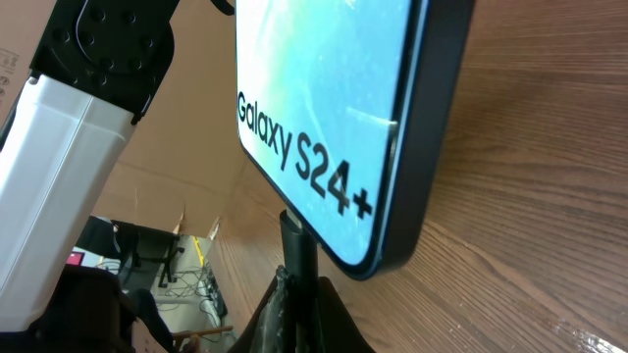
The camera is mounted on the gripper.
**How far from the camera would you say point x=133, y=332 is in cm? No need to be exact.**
30 cm

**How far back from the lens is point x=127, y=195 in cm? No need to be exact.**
84 cm

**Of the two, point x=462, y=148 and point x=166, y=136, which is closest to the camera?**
point x=462, y=148

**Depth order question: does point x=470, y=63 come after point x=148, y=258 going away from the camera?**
nope

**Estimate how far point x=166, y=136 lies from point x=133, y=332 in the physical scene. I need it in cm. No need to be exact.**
62 cm

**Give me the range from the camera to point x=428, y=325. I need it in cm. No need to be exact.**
37 cm

